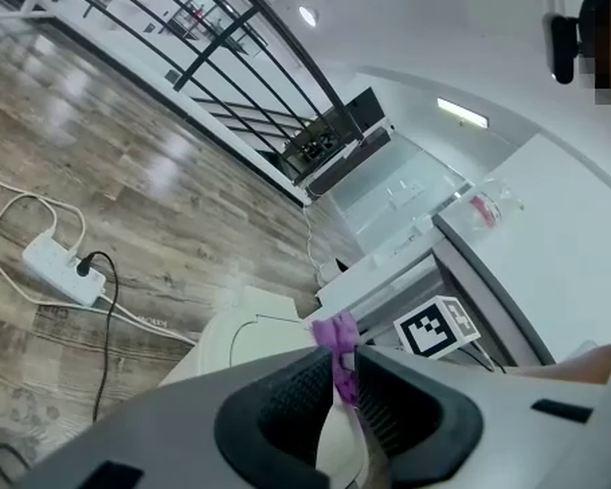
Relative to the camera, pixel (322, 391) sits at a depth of 3.8 inches.
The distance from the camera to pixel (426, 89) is 74.7 inches.
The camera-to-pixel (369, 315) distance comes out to 40.3 inches.
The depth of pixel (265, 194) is 67.0 inches.
